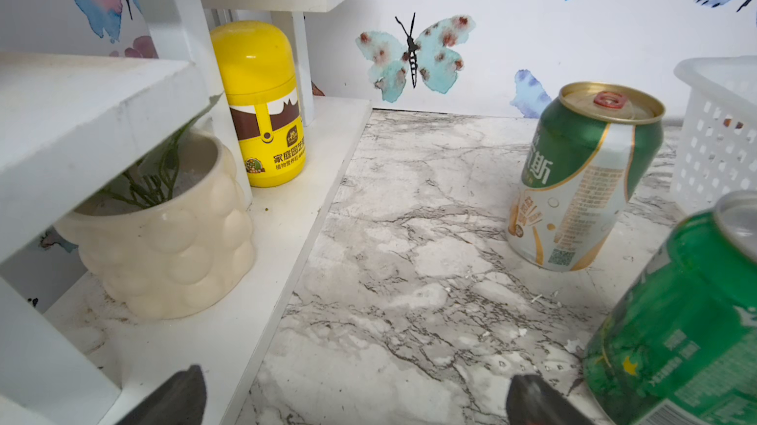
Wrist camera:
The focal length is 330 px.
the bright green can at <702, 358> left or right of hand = right
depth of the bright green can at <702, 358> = 12.4 centimetres
